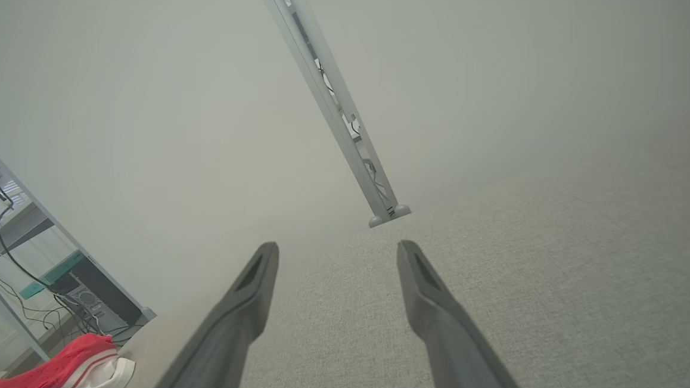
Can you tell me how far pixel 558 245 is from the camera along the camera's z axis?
0.841 feet

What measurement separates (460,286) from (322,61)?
56.2 centimetres

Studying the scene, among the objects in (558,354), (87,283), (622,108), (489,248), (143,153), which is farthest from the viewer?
(87,283)

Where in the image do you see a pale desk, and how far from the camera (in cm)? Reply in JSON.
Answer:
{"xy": [16, 223], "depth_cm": 100.0}

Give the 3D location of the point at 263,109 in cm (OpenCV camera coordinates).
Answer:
(-19.2, -19.5, 70.7)

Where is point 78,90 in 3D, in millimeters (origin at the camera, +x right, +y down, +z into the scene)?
(-672, -263, 730)

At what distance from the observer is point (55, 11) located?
2.160 ft

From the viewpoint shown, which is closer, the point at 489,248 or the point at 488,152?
the point at 489,248

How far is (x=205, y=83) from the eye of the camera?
0.697m

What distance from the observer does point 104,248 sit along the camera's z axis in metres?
0.936

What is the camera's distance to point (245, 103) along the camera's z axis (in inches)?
27.78

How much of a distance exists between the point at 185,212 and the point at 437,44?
0.769m

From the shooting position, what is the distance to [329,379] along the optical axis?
9.24 inches

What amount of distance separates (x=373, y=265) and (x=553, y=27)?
574 millimetres

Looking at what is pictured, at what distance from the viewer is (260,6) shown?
24.69 inches

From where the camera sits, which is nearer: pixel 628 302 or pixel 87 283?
pixel 628 302

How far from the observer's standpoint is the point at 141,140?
76.8cm

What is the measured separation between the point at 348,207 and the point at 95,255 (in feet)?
2.963
